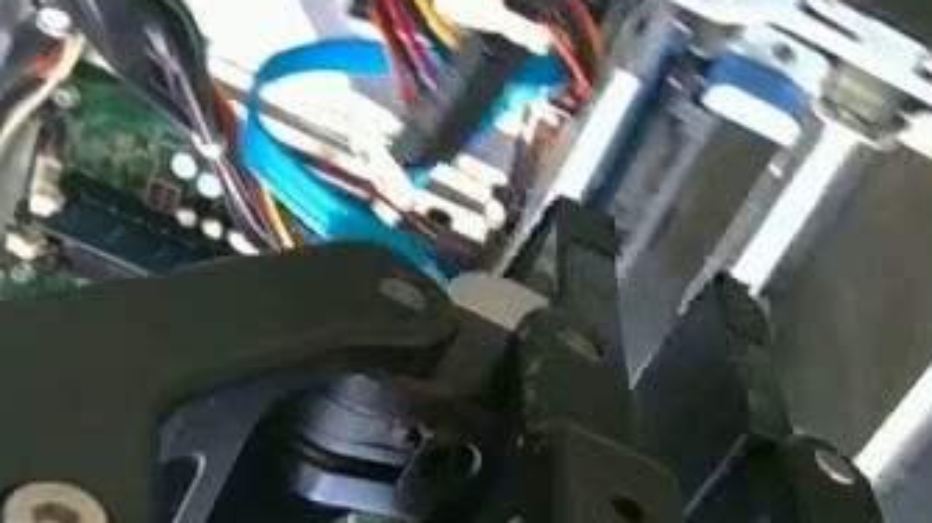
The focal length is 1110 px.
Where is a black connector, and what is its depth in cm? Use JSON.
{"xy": [479, 73], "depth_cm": 16.6}
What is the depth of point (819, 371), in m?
0.33
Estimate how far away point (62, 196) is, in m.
0.36
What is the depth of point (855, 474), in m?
0.13
